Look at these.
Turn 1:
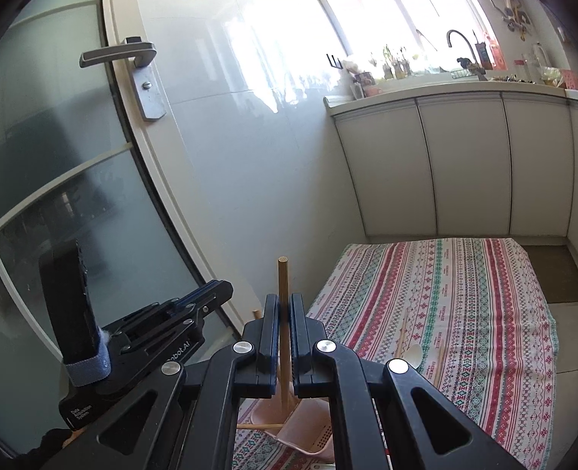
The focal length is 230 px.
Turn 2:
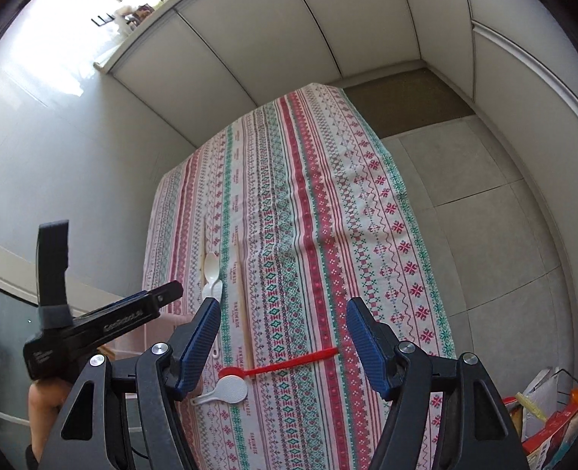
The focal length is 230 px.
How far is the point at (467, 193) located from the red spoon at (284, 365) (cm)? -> roughly 65.1 centimetres
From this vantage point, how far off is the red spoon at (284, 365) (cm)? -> roughly 27.3 centimetres
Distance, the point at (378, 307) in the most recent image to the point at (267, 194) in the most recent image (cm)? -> roughly 26.3 centimetres
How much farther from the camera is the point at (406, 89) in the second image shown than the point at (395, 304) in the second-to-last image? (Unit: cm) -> 28.3 centimetres
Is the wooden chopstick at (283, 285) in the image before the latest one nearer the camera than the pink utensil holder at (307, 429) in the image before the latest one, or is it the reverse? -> the wooden chopstick
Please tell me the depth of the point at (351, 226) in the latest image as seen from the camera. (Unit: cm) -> roughly 30.4 centimetres
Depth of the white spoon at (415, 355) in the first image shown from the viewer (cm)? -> roughly 33.7 centimetres
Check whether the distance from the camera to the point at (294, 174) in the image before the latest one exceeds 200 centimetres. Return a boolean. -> false
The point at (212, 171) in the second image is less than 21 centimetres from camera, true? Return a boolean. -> false
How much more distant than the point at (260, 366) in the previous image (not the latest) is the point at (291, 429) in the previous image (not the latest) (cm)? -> roughly 13.2 centimetres
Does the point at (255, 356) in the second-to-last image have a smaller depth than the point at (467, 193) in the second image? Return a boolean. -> true
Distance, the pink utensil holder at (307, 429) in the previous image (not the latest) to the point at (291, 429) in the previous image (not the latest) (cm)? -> roughly 5.4 centimetres
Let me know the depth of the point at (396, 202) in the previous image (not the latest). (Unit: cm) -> roughly 103.0 centimetres
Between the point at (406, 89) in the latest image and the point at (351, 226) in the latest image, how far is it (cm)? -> roughly 86.5 centimetres
